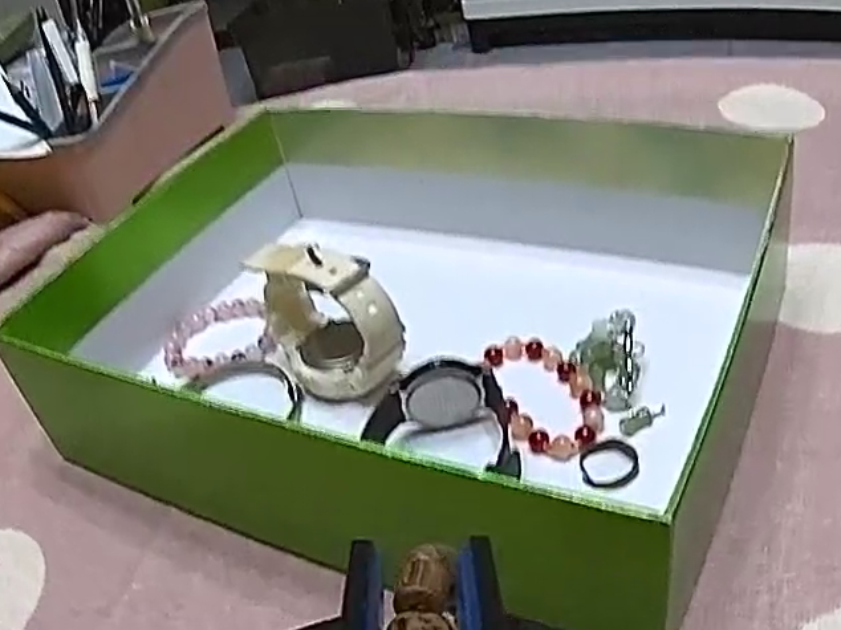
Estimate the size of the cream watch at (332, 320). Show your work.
Actual size: about 6.5 cm
Endpoints: (305, 245), (361, 397)
Size in pixels = sqrt((361 - 305)^2 + (397 - 245)^2) = 162 px
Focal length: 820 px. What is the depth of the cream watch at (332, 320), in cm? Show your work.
Distance = focal length * actual size / size in pixels = 820 * 6.5 / 162 = 32.9 cm
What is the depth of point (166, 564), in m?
0.289
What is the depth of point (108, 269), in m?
0.355
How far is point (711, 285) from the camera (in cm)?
35.3
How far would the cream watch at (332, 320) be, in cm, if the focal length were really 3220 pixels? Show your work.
Distance = focal length * actual size / size in pixels = 3220 * 6.5 / 162 = 129.2 cm
